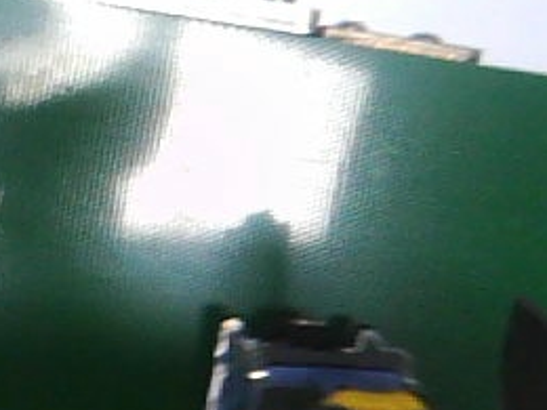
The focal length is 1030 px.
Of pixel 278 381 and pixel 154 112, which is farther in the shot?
pixel 154 112

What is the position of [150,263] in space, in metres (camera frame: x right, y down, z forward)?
(-0.023, 0.011, 0.194)

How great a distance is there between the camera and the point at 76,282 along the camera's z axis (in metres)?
0.192

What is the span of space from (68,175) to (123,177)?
0.010 m

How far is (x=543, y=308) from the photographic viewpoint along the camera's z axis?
0.685 ft

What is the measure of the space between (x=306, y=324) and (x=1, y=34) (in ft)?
0.257

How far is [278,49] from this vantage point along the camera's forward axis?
0.196 m

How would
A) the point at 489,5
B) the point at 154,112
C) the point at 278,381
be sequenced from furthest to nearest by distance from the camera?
the point at 489,5 → the point at 154,112 → the point at 278,381

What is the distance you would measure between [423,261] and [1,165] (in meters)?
0.083

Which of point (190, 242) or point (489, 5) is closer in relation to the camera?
point (190, 242)

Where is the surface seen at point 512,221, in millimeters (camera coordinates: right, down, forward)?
(46, 3, 207)

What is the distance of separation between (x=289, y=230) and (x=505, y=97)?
0.049 metres

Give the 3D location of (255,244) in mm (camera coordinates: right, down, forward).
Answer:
(-3, 8, 198)

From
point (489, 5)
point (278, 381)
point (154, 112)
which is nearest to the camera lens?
point (278, 381)

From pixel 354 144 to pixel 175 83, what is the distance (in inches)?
1.42

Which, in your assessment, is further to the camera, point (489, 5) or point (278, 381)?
point (489, 5)

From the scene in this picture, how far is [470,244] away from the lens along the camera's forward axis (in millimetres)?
206

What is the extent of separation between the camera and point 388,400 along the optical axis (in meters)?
0.169

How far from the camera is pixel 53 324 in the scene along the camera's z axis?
191 mm

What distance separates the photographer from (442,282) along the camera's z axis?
205 millimetres

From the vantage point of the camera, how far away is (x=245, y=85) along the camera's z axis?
195 millimetres

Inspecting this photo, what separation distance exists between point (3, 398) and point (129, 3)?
7.7 centimetres

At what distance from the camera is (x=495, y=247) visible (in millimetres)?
207
